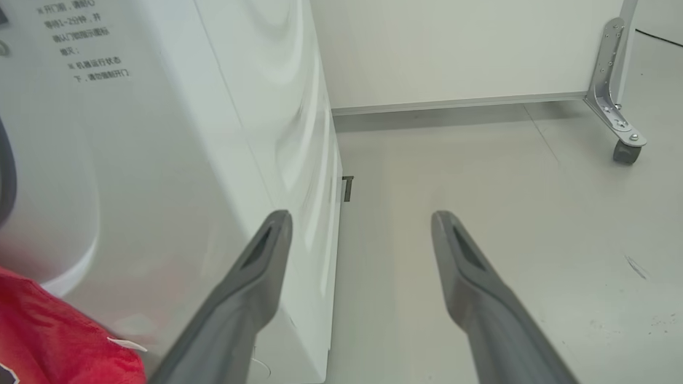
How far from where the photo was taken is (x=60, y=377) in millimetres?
332

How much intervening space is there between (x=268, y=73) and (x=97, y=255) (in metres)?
0.202

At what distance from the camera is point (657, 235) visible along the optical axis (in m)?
0.572

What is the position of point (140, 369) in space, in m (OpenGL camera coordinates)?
(-0.200, -0.177, -0.354)

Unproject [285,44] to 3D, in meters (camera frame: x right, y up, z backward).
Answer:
(-0.060, 0.158, -0.382)

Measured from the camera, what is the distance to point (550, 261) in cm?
56.8

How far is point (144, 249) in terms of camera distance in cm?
26.4

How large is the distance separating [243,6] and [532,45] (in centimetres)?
69.6

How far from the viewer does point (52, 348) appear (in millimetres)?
320

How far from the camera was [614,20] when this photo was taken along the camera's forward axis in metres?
0.693

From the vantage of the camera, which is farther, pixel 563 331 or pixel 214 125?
pixel 563 331

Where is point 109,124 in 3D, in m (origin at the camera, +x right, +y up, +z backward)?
(-0.126, 0.037, -0.193)

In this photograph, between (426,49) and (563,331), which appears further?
(426,49)

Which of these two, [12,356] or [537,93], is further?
[537,93]

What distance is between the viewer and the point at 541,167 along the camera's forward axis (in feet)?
2.438

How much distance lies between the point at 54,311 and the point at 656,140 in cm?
106.9

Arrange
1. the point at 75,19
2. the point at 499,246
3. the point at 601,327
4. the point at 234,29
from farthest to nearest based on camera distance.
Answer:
the point at 499,246 → the point at 601,327 → the point at 234,29 → the point at 75,19

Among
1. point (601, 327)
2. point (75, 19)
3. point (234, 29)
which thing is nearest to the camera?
point (75, 19)

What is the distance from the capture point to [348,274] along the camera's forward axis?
1.977 ft

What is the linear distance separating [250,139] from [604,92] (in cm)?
85.6

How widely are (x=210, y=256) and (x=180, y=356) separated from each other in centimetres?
22.0

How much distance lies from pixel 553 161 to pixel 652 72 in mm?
563

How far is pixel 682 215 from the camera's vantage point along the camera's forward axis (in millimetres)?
594
